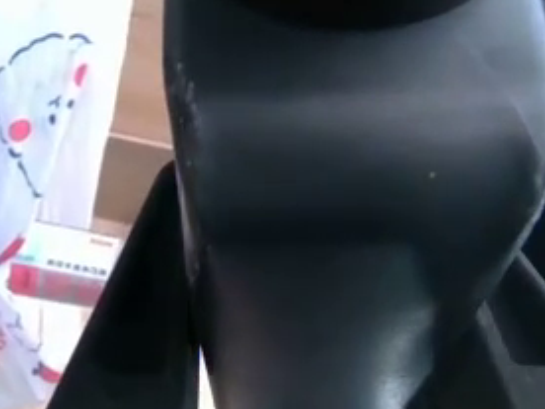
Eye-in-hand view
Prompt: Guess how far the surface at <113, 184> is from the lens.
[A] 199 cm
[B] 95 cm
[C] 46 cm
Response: B

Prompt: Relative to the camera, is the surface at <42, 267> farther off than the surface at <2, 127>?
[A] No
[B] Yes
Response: B

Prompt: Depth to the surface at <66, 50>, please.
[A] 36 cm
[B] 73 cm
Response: A

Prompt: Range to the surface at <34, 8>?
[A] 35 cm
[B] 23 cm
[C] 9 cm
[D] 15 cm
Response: A

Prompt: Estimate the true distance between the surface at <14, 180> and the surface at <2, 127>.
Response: 3 cm

